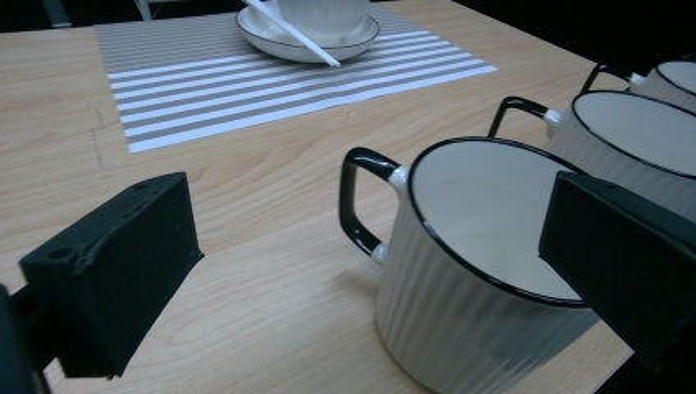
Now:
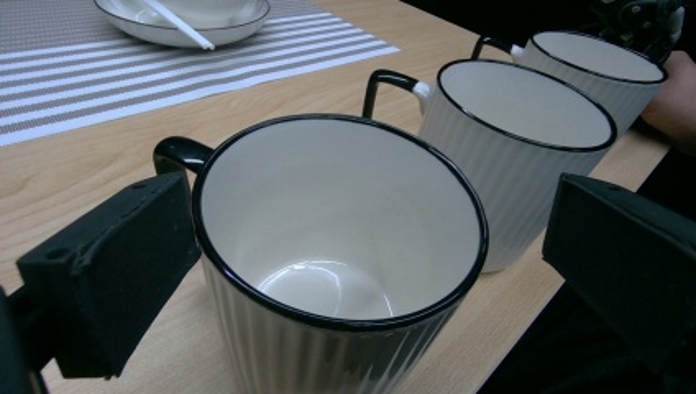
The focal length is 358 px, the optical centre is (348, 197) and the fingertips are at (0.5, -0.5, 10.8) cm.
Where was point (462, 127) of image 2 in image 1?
[599, 153]
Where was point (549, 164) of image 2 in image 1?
[686, 192]
